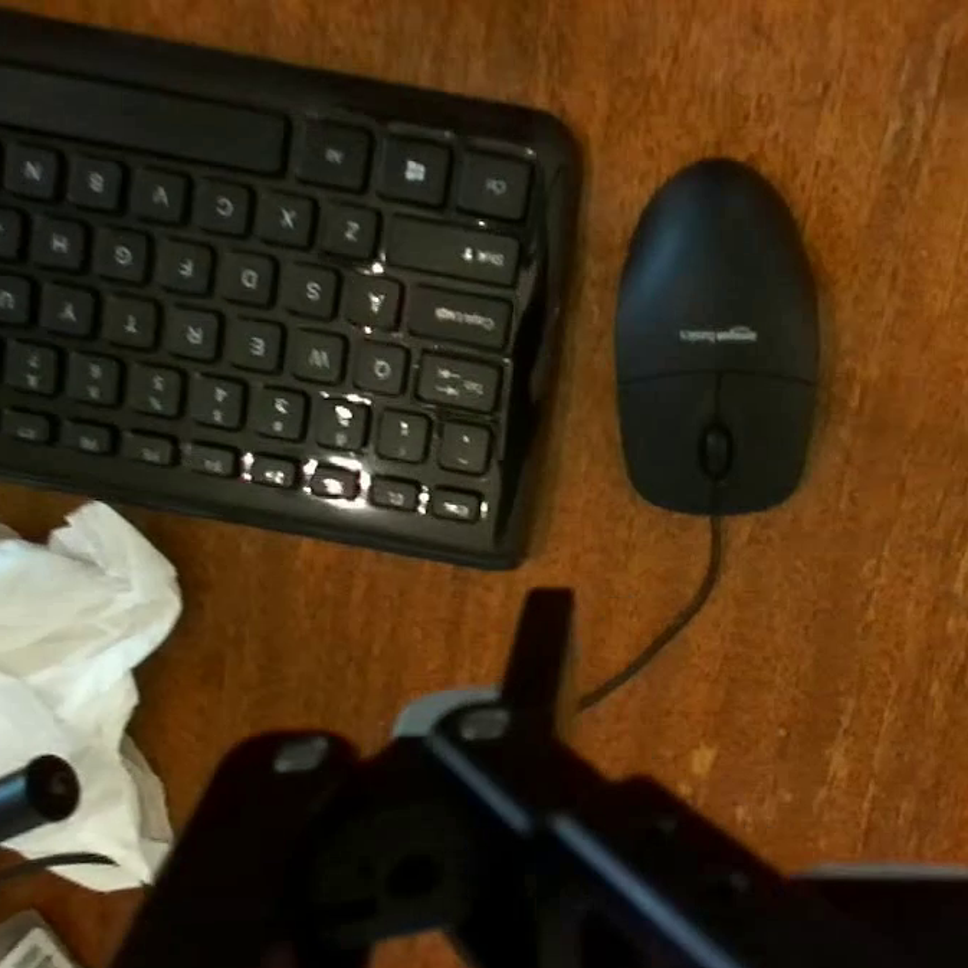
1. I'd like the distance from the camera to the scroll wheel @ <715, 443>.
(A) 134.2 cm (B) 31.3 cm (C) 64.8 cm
B
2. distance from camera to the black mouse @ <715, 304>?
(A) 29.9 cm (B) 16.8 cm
A
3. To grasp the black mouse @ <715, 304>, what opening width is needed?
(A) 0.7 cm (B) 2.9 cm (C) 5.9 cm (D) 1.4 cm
C
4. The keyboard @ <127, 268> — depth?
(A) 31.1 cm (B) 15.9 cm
A
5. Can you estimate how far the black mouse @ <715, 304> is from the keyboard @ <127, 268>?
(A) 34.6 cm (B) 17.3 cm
B
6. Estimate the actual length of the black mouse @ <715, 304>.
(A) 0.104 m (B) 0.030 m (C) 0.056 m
A
